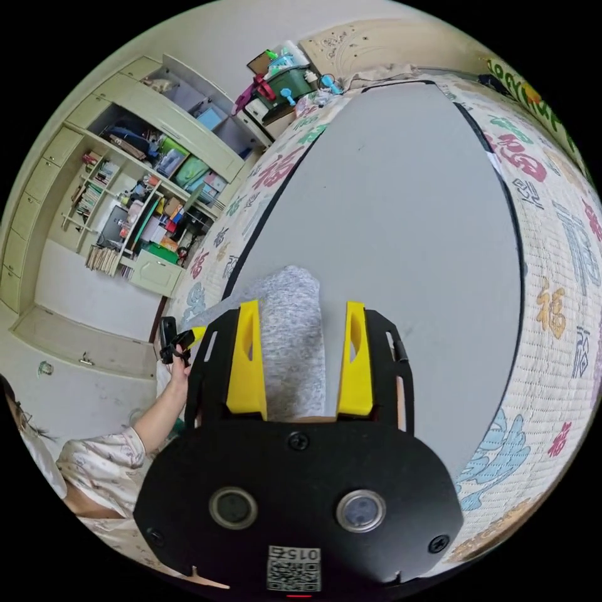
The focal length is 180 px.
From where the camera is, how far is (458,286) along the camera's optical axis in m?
0.237

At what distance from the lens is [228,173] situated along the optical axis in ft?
9.641

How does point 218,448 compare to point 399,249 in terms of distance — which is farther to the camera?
point 399,249

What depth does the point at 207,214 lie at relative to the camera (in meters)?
3.007

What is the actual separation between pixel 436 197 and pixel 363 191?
0.206m

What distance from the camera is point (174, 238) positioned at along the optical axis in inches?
125.01

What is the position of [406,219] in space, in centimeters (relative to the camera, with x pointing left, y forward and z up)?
(-24.4, 33.0, 20.1)

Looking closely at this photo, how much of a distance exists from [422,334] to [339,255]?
0.253 metres

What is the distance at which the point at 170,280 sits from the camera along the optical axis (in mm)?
2978

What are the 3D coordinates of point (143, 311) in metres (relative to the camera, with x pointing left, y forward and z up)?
(3.650, 3.272, -0.054)

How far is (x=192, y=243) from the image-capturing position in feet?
11.769

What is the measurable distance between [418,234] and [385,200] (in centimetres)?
14.5

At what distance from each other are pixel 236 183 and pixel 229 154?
0.692 metres

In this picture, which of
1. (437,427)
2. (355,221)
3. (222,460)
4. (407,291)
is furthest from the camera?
(355,221)

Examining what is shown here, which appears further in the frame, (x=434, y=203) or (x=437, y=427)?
(x=434, y=203)

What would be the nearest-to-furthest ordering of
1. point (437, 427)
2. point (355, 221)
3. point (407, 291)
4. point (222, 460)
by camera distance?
point (222, 460) < point (437, 427) < point (407, 291) < point (355, 221)

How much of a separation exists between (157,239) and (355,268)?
4.099 m

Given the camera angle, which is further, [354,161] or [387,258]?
[354,161]

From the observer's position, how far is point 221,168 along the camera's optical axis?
279.2 centimetres

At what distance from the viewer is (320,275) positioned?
416mm

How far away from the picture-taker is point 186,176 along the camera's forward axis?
247.9 cm

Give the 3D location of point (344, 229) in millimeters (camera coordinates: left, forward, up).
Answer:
(-119, 424, 205)

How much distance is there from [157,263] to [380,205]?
12.267ft
